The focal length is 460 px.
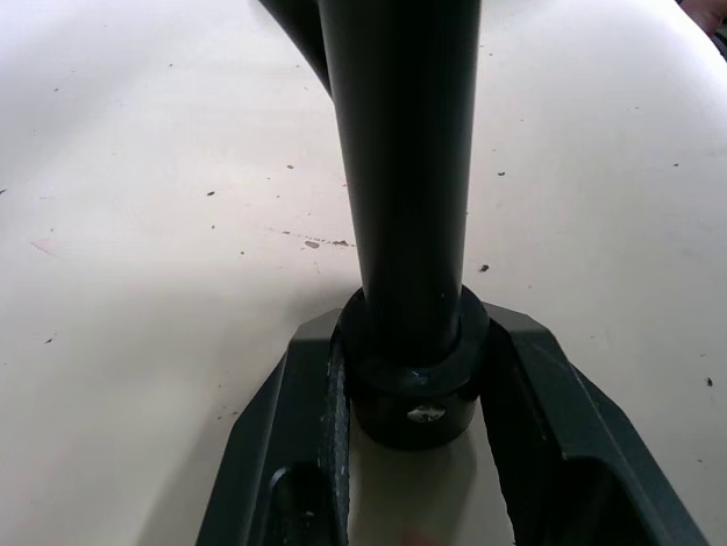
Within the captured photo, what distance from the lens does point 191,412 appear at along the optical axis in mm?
101

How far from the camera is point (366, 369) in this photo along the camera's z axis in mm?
76

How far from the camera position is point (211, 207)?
14.7 cm

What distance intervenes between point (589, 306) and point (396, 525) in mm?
72

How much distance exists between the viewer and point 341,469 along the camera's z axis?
6.7 centimetres

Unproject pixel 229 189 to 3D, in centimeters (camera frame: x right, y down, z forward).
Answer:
(-4.4, -2.8, 15.2)

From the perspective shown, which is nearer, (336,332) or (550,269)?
(336,332)

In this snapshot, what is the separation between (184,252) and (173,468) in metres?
0.063

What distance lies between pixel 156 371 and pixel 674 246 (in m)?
0.143

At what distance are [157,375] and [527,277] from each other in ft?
0.317

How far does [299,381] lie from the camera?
0.068 m

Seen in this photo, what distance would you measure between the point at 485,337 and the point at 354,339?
23 mm

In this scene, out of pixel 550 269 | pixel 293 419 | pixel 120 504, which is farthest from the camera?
pixel 550 269

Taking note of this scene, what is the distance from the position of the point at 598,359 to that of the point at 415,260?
0.068 m

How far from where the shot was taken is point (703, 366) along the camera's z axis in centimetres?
10.5

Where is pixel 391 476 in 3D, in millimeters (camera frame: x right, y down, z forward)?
(6, 40, 90)

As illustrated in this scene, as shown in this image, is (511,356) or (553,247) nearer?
(511,356)

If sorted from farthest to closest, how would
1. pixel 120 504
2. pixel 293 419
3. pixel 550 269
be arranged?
pixel 550 269 > pixel 120 504 > pixel 293 419

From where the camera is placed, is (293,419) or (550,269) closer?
(293,419)

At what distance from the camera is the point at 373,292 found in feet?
0.232

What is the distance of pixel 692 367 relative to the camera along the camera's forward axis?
10.5 cm

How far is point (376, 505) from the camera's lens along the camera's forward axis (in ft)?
0.285

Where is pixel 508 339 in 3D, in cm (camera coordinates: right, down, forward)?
(2.3, 1.1, 7.4)
